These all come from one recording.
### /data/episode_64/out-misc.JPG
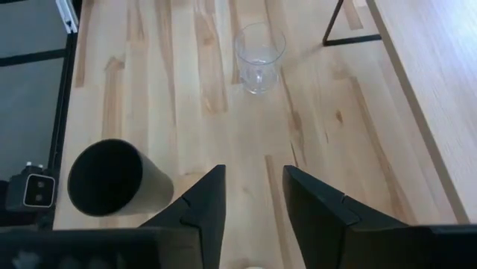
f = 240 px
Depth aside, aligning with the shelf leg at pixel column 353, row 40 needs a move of 7.7 inches to the right and 2.4 inches up.
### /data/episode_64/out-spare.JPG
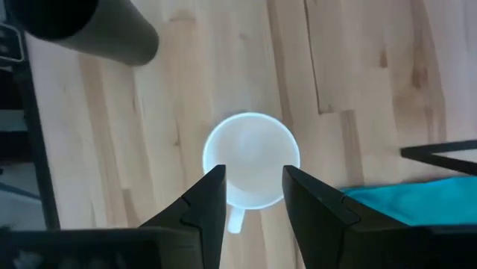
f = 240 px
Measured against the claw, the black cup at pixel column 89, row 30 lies left.
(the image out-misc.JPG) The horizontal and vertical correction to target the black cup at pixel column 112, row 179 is 6.4 inches to the left and 3.9 inches down.
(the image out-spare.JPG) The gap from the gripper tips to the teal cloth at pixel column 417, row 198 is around 10.9 inches.
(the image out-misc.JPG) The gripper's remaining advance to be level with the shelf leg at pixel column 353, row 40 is 14.5 inches.
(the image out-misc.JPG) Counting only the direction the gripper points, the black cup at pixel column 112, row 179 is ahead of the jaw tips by 6.3 inches.
